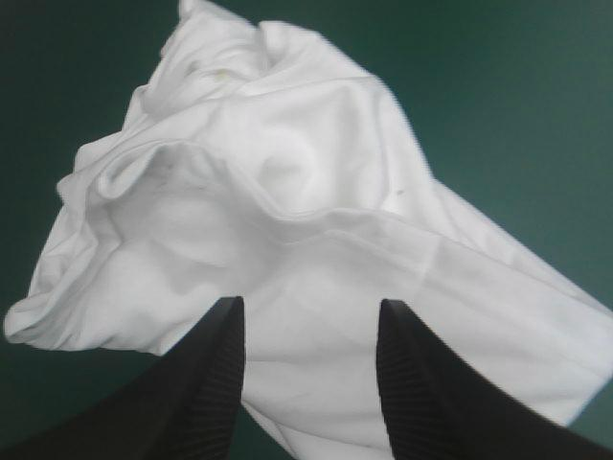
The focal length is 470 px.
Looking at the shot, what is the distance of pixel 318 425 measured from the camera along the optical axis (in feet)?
0.745

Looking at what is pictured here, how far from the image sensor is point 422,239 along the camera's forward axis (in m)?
0.215

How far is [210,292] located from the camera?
9.35 inches

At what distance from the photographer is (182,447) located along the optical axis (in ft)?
0.221

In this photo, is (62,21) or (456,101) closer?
(456,101)

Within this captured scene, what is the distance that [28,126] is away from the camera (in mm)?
324

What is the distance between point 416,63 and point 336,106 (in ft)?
0.179

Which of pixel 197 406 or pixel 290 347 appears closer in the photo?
pixel 197 406

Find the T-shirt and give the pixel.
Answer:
[288,192]

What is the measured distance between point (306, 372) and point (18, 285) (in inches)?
8.10

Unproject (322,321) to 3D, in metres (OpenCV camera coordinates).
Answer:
(0.008, 0.054, 0.223)

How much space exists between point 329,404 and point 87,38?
10.82 inches

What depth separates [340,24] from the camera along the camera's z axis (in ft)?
0.875

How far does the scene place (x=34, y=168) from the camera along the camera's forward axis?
0.318 metres

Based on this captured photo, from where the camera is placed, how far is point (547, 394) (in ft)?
0.675

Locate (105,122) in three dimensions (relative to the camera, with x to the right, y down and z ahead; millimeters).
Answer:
(-128, -55, 306)

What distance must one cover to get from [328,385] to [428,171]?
4.48 inches

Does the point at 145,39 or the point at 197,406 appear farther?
the point at 145,39
